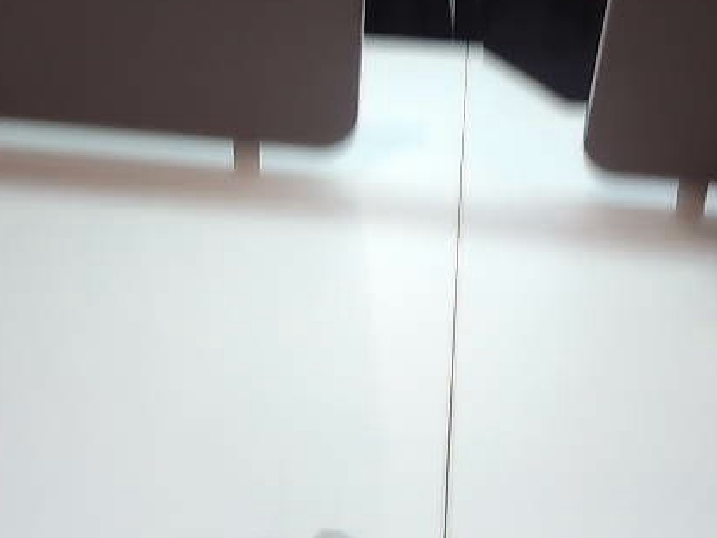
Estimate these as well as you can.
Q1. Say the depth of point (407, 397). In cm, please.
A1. 41

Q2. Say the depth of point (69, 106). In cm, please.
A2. 71

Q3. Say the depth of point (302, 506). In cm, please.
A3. 33

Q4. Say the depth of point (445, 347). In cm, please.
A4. 45

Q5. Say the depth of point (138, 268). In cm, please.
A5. 52

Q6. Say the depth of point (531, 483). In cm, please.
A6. 35

